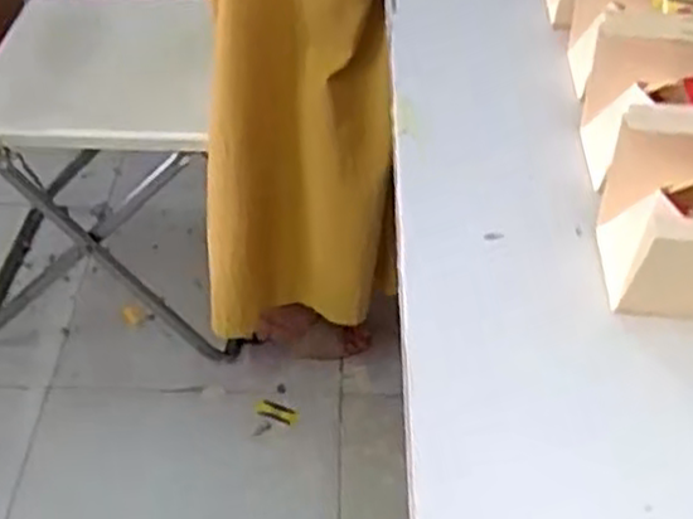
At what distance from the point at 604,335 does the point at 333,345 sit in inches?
37.01

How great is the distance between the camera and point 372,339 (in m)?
1.411

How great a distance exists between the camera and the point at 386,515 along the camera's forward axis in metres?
1.174

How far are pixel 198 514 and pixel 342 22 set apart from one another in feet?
2.187

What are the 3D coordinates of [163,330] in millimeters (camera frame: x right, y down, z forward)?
(-284, 112, 1407)

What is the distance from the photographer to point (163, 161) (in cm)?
117.5

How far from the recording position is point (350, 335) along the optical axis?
1.407 metres

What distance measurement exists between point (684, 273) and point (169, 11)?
3.555 ft

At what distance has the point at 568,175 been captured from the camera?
23.75 inches

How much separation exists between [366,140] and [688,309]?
67.7 cm

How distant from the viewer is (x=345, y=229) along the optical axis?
1209 millimetres

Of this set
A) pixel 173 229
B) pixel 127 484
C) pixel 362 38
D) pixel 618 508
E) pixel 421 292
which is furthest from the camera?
pixel 173 229

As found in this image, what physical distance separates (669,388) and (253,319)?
0.893 metres

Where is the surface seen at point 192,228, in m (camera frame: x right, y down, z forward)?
(-0.268, -0.051, 1.586)

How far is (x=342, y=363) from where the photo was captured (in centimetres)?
141.0

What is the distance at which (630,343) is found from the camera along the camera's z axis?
0.489 meters

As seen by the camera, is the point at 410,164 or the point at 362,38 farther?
the point at 362,38

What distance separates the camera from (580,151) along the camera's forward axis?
0.637 meters

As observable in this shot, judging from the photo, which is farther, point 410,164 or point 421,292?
point 410,164

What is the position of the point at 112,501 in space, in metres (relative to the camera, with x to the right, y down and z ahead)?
(-0.320, 0.332, 1.220)

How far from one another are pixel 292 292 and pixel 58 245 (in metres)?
0.468

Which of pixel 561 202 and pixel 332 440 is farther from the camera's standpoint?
pixel 332 440

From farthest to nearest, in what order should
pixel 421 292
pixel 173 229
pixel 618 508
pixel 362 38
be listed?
pixel 173 229 > pixel 362 38 > pixel 421 292 > pixel 618 508
